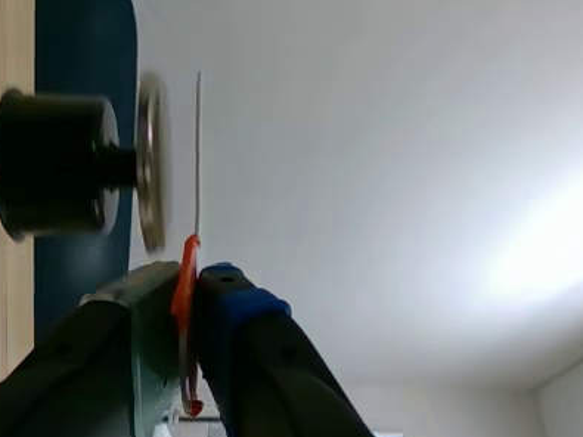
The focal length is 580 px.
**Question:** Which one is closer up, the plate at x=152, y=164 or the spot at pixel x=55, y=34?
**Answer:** plate at x=152, y=164

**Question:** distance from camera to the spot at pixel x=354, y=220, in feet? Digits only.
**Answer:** 5.3

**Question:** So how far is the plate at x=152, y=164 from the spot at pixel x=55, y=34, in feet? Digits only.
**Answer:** 1.7

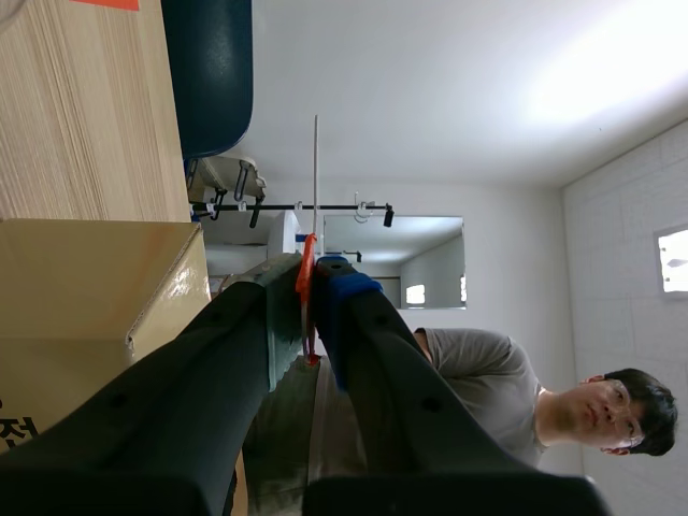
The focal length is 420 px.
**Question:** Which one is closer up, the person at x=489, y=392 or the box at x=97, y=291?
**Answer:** box

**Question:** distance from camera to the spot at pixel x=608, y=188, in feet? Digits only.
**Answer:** 7.4

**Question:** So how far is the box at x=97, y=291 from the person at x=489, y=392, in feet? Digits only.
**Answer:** 2.8

